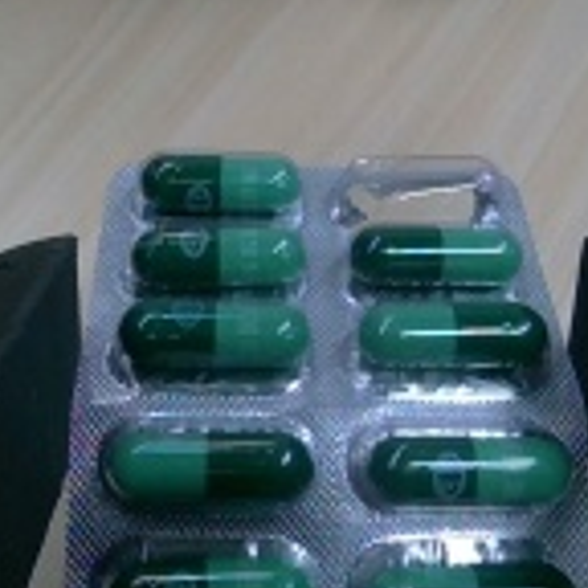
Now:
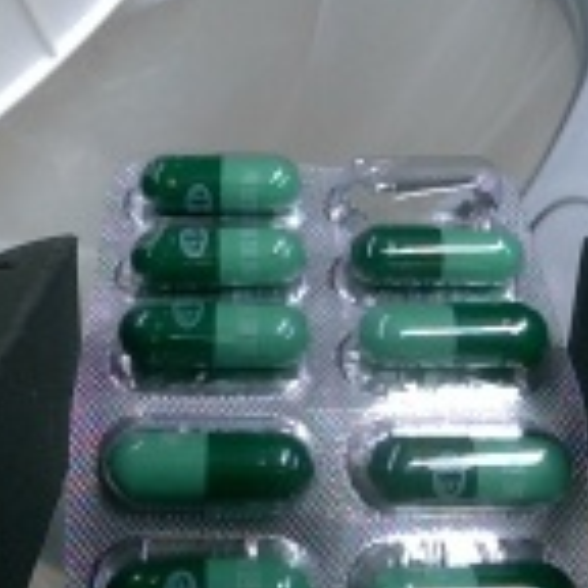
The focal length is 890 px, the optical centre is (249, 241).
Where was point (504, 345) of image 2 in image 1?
moved
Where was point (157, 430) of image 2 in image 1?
moved
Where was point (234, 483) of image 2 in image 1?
moved
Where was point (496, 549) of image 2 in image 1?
moved
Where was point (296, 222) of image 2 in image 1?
moved
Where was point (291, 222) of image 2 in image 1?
moved
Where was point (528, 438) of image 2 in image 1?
moved
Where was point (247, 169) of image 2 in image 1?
moved
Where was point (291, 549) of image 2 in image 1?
moved
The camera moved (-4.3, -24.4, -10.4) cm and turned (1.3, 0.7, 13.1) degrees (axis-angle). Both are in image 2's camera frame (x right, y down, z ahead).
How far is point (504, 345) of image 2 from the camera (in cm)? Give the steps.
In image 1: it moved, so can't triangulate
Depth by eye ≈ 9.3 cm
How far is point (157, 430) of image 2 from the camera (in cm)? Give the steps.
In image 1: it moved, so can't triangulate
Depth by eye ≈ 8.7 cm
